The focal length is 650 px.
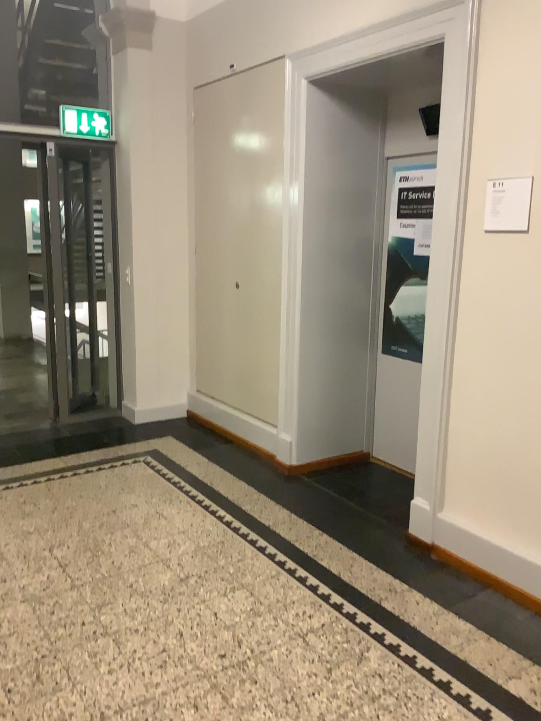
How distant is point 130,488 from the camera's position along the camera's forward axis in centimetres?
380

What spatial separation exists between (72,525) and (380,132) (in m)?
2.91

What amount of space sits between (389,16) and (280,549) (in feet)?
8.55

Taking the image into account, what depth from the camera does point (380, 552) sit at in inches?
122

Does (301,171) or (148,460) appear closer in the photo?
(301,171)

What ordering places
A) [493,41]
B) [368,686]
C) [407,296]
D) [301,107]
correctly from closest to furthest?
[368,686], [493,41], [301,107], [407,296]

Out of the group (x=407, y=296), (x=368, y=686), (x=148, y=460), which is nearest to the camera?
(x=368, y=686)

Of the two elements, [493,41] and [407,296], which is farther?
[407,296]

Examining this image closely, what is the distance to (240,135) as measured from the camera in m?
4.27

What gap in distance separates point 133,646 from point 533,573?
5.26ft

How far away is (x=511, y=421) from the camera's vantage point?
273 centimetres

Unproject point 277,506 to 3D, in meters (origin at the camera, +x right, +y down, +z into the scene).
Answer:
(0.04, 0.81, 3.59)

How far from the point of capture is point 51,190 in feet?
15.5

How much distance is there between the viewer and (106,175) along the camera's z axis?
16.1ft

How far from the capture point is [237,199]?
4387 mm

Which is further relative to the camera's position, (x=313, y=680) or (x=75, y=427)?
(x=75, y=427)

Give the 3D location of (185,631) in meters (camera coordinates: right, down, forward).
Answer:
(-0.32, 1.03, 2.49)

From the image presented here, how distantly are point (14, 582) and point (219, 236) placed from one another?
2736 millimetres

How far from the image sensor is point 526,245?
258 cm

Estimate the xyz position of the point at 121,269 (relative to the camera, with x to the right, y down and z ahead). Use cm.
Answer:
(-112, -68, 484)

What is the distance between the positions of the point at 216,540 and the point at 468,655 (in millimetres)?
1302

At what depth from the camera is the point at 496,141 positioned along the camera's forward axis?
8.70 ft

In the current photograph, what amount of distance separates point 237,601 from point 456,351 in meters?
1.44
